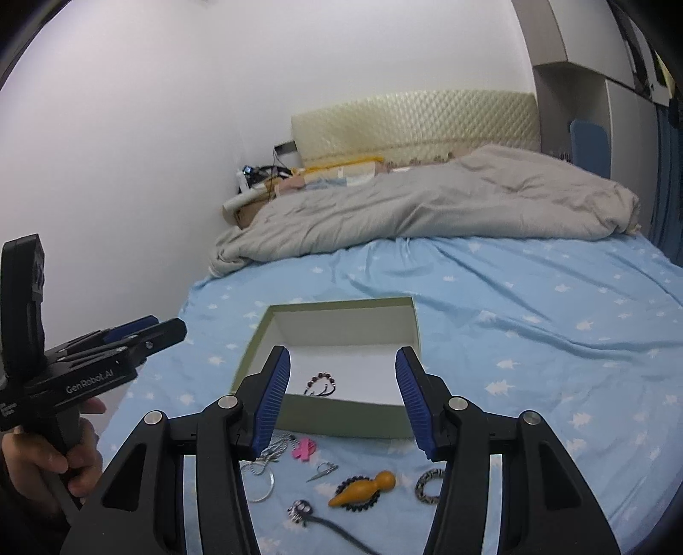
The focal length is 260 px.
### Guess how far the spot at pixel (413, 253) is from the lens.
0.677 m

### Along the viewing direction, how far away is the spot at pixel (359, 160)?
1.565 m

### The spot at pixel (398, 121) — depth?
1.452 m

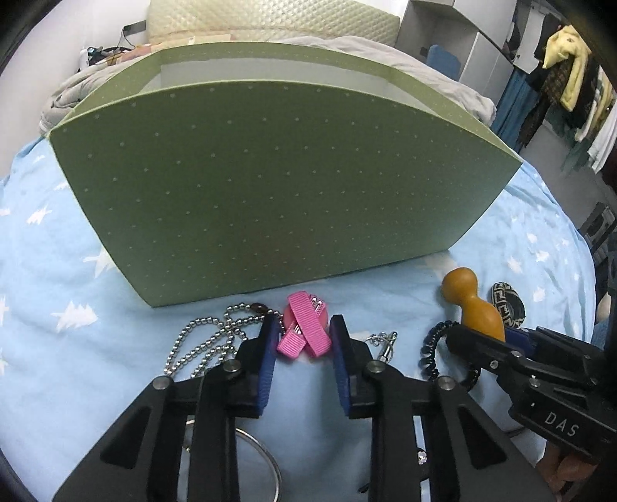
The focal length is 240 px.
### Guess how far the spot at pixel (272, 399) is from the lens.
0.101 m

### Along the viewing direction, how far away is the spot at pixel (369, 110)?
0.063 m

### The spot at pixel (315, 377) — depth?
0.111 m

